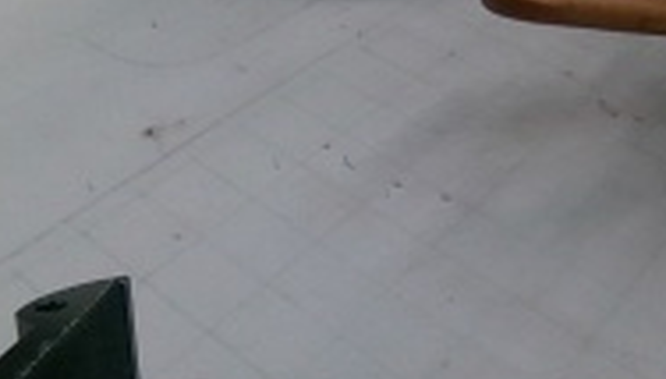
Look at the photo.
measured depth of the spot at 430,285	19.6 centimeters
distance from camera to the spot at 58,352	8.2 centimeters
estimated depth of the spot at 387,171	22.7 centimeters
